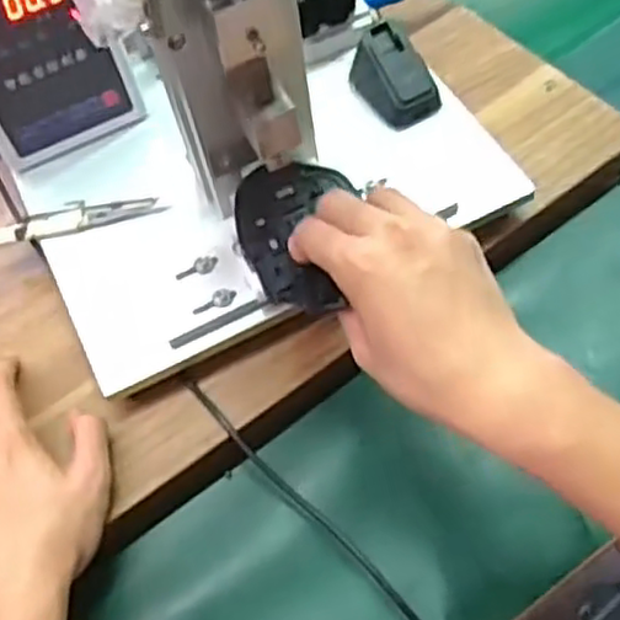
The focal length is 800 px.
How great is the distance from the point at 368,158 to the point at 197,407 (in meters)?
0.208

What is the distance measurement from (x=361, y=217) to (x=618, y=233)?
251mm

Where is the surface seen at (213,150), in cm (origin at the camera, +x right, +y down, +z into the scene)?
(-5.6, -9.1, 47.2)

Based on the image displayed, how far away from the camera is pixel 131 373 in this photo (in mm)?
486

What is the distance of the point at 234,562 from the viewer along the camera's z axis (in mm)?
468

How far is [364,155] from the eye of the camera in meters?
0.561

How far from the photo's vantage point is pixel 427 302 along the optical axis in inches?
14.78

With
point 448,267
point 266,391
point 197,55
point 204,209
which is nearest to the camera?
point 448,267

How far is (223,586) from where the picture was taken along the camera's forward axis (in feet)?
1.515

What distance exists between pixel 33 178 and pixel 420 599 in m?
0.399

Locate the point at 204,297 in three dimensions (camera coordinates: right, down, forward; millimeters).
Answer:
(-65, -7, 496)

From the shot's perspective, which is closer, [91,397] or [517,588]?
[517,588]

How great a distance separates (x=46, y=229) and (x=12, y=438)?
162mm

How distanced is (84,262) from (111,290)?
3.6cm

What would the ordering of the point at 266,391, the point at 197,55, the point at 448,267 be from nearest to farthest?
1. the point at 448,267
2. the point at 197,55
3. the point at 266,391

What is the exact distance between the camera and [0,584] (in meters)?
0.402

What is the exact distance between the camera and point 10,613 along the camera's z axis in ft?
1.280

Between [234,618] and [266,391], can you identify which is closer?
[234,618]

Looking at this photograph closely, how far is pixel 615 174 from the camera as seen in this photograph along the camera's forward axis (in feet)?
1.902

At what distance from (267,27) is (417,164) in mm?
180

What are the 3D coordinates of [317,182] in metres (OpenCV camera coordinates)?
(0.005, -0.075, 0.491)

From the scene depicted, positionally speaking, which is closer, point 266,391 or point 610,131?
point 266,391

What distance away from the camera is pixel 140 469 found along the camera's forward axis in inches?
18.70
